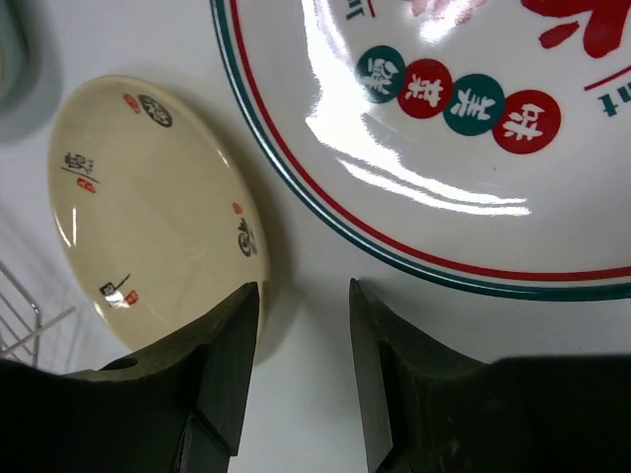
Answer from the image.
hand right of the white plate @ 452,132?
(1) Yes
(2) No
2

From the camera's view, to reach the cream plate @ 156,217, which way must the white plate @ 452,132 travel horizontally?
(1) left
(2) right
1

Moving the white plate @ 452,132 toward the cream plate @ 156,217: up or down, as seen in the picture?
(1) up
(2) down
2

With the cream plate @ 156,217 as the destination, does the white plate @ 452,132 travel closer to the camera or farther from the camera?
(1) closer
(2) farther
2

